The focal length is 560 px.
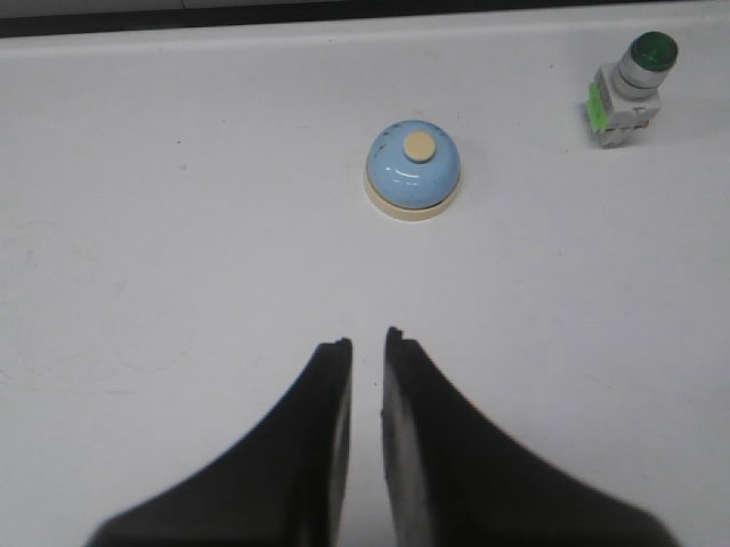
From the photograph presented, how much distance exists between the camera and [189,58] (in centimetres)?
40.8

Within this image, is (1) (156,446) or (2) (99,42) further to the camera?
(2) (99,42)

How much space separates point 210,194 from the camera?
0.367 m

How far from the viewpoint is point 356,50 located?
0.415 m

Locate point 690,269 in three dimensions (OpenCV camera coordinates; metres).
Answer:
(0.203, 0.013, 0.353)

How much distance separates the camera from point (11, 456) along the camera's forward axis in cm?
30.7

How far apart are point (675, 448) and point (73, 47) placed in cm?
47.2

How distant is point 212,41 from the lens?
0.414 m

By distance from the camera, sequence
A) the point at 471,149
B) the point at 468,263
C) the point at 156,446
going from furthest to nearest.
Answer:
the point at 471,149 → the point at 468,263 → the point at 156,446

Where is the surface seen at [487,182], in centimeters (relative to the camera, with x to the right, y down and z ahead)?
(8.2, -4.4, 37.6)

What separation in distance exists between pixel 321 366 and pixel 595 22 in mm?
415

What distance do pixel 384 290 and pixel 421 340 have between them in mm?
38

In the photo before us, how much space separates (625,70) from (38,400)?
387 millimetres

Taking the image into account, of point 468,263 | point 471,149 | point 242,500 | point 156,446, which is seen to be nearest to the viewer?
point 242,500

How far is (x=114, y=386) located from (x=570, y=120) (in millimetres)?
341

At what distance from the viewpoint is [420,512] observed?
0.246 feet

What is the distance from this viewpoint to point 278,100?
0.396 metres

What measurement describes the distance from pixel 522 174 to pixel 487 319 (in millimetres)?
105

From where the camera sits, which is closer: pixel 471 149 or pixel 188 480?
pixel 188 480

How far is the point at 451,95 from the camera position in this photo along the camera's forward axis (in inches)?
15.83

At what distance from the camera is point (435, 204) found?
1.164 ft

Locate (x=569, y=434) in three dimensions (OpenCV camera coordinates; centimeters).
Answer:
(11.4, 10.5, 31.6)
